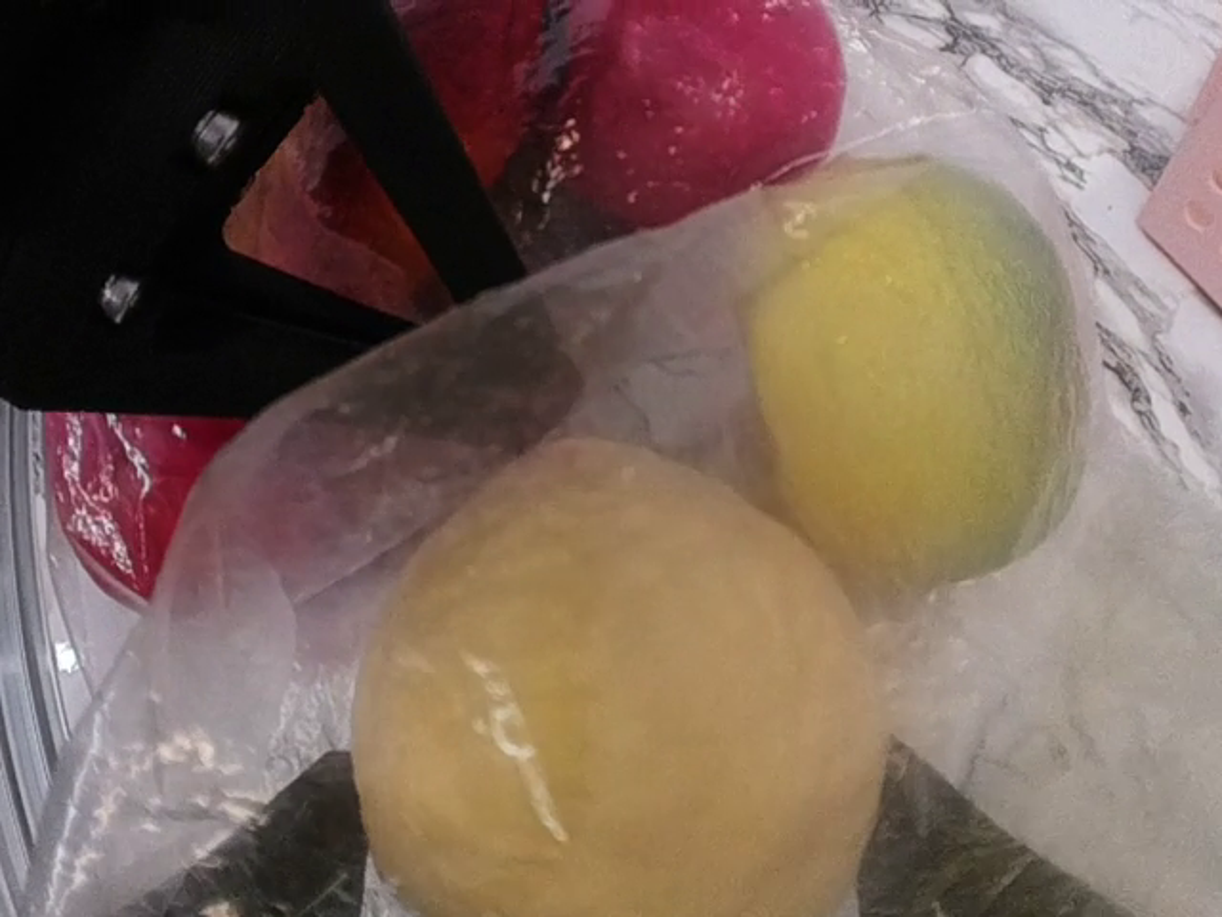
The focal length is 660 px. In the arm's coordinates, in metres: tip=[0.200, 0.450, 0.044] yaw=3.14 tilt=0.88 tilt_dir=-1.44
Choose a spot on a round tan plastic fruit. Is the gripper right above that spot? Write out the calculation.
Round tan plastic fruit: pixel (617, 707)
Going straight down, the gripper lands at: (611, 782)
Gap right in the image ≈ 0.004 m
Gap up in the image ≈ 0.011 m
Image right, in the arm's axes = (cos(yaw), sin(yaw)) = (cos(3.14), sin(3.14)) = (-1.000, 0.002)
Image up, in the arm's axes = (-sin(yaw), cos(yaw)) = (-0.002, -1.000)
Move = gap right · image right + gap up · image up = 0.004 · (-1.000, 0.002) + 0.011 · (-0.002, -1.000) = (-0.004, -0.011) m
Target = tip + move = (0.200, 0.450) + (-0.004, -0.011) = (0.196, 0.439) m
Length of the move = √((-0.004)² + (-0.011)²) = 0.012 m
Lined up (within 0.02 m)? 0.012 < 0.02, so yes
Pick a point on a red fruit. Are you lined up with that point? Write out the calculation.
Red fruit: pixel (697, 96)
Going straight down, the gripper lands at: (611, 782)
Gap right in the image ≈ 0.022 m
Gap up in the image ≈ 0.121 m
Image right, in the arm's axes = (cos(yaw), sin(yaw)) = (cos(3.14), sin(3.14)) = (-1.000, 0.002)
Image up, in the arm's axes = (-sin(yaw), cos(yaw)) = (-0.002, -1.000)
Move = gap right · image right + gap up · image up = 0.022 · (-1.000, 0.002) + 0.121 · (-0.002, -1.000) = (-0.022, -0.121) m
Target = tip + move = (0.200, 0.450) + (-0.022, -0.121) = (0.178, 0.329) m
Length of the move = √((-0.022)² + (-0.121)²) = 0.123 m
Lined up (within 0.02 m)? 0.123 ≥ 0.02, so no
